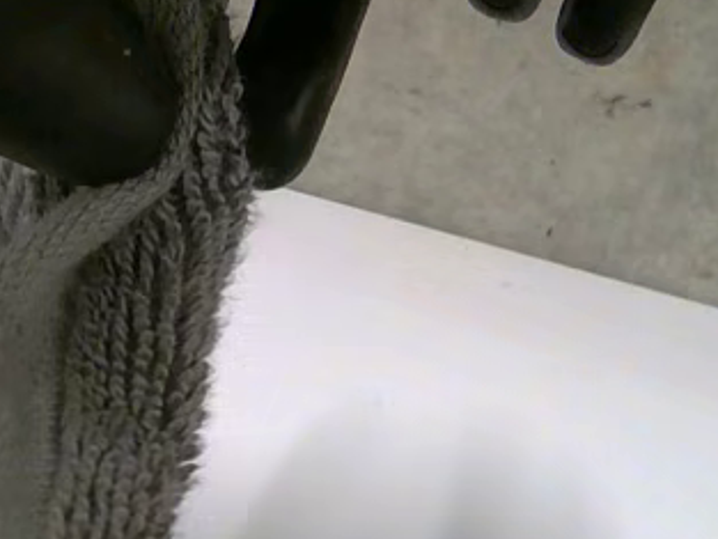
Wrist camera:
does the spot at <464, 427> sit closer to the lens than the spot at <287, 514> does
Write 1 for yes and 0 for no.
0

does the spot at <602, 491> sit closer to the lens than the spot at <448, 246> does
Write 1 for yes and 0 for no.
1

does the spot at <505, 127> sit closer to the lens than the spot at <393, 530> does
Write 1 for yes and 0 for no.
0

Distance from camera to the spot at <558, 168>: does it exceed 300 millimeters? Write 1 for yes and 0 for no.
1

